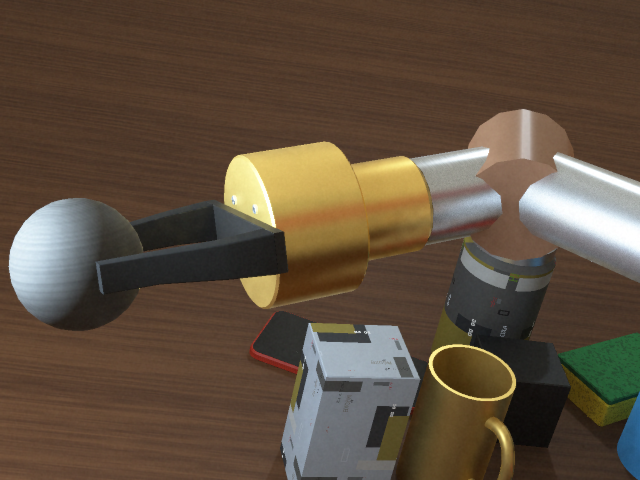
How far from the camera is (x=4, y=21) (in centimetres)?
155.2

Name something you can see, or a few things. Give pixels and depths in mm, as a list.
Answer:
- box (349, 403): 831 mm
- sponge (604, 378): 1046 mm

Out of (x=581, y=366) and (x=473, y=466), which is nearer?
(x=473, y=466)

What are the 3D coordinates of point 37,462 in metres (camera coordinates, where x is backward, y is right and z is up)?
(-0.865, -0.212, -0.167)

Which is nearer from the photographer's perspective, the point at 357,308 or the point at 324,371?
the point at 324,371

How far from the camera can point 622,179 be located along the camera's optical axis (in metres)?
0.61

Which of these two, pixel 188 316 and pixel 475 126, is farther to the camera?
pixel 475 126

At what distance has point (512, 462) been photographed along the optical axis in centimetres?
84.7

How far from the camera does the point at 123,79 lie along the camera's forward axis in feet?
4.82

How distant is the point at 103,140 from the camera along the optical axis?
1.32m

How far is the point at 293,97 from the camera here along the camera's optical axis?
1.52 m

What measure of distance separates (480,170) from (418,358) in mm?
461

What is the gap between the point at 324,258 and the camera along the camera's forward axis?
1.928 ft

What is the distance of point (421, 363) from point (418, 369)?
1.0 cm

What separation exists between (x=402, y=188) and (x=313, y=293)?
0.244ft

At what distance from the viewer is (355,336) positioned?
861mm

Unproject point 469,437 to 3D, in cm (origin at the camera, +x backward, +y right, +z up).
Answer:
(-86.8, 11.3, -14.9)

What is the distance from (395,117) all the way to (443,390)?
72.6 cm
